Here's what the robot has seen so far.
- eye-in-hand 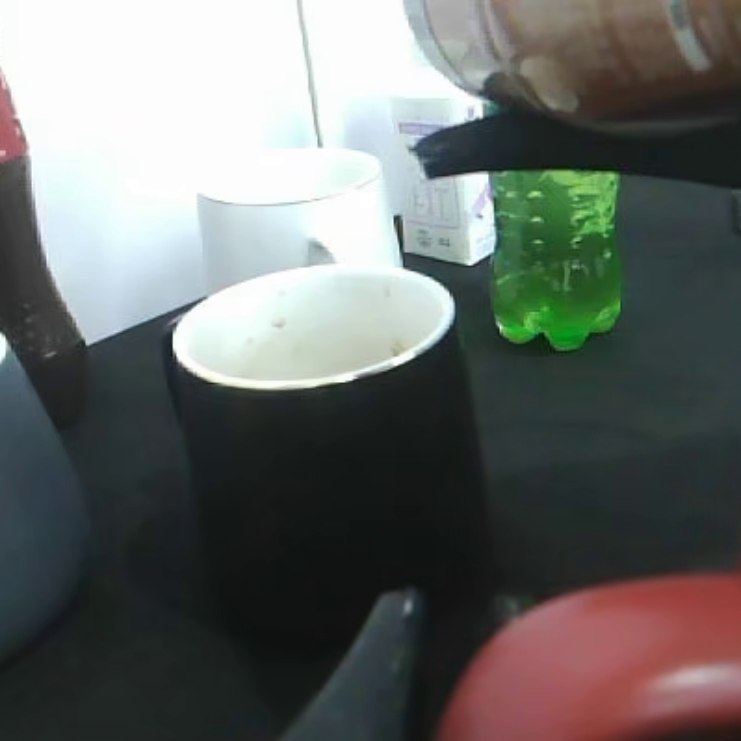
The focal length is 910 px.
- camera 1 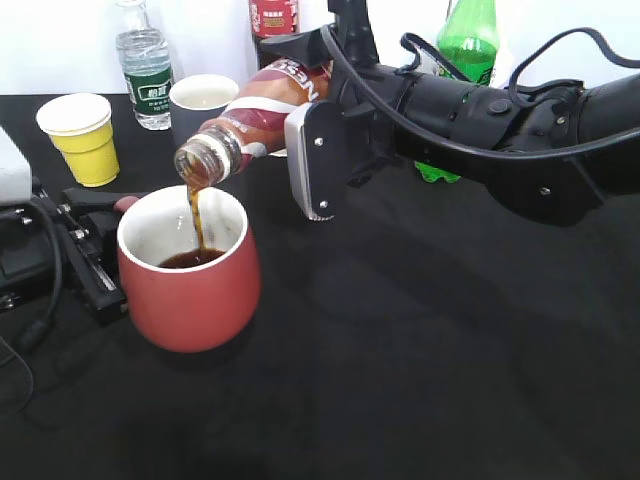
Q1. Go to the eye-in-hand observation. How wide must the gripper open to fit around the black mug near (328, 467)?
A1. 7.9 cm

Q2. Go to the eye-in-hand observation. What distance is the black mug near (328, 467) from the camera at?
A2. 23.2 cm

